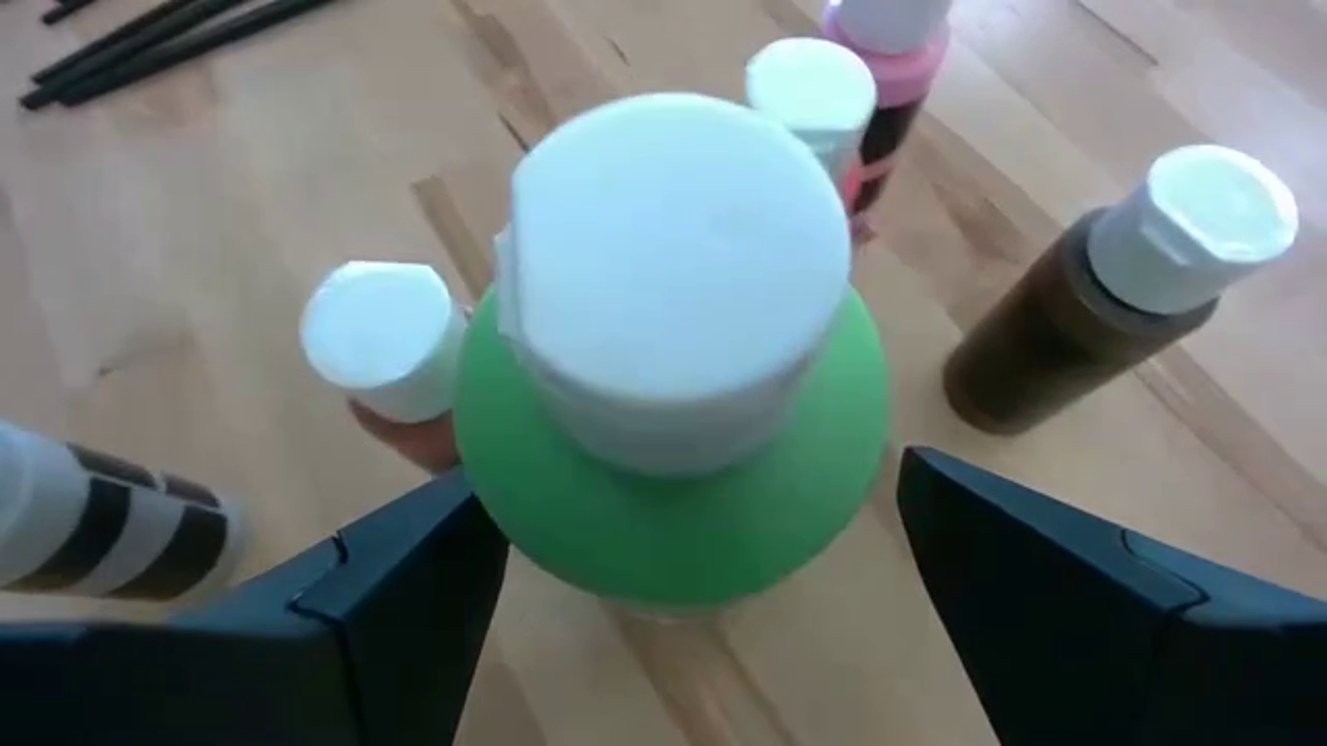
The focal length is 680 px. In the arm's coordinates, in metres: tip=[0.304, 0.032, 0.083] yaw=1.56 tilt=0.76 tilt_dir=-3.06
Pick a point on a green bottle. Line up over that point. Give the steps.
Green bottle: at (674, 467)
Where the gripper would land: (724, 481)
Gap right in the picture ≈ -0.006 m
Gap up in the picture ≈ -0.008 m, after correcting for the viewing angle (in raw pixels, the point is above the landing spot)
Picture right, in the arm's axes = (cos(yaw), sin(yaw)) = (cos(1.56), sin(1.56)) = (0.011, 1.000)
Picture up, in the arm's axes = (-sin(yaw), cos(yaw)) = (-1.000, 0.011)
Move = gap right * picture right + gap up * picture up = -0.006 * (0.011, 1.000) + (-0.008) * (-1.000, 0.011) = (0.008, -0.006) m
New position = tip + move = (0.304, 0.032) + (0.008, -0.006) = (0.312, 0.026) m
Length of the move = sqrt(0.008^2 + (-0.006)^2) = 0.010 m
Lined up before the move (within 0.02 m)? 0.010 < 0.02, so yes
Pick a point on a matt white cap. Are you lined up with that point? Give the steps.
Matt white cap: at (674, 260)
Where the gripper would land: (724, 481)
Gap right in the picture ≈ -0.004 m
Gap up in the picture ≈ 0.004 m
Picture right, in the arm's axes = (cos(yaw), sin(yaw)) = (cos(1.56), sin(1.56)) = (0.011, 1.000)
Picture up, in the arm's axes = (-sin(yaw), cos(yaw)) = (-1.000, 0.011)
Move = gap right * picture right + gap up * picture up = -0.004 * (0.011, 1.000) + 0.004 * (-1.000, 0.011) = (-0.004, -0.004) m
New position = tip + move = (0.304, 0.032) + (-0.004, -0.004) = (0.300, 0.028) m
Length of the move = sqrt((-0.004)^2 + (-0.004)^2) = 0.006 m
Lined up (within 0.02 m)? 0.006 < 0.02, so yes
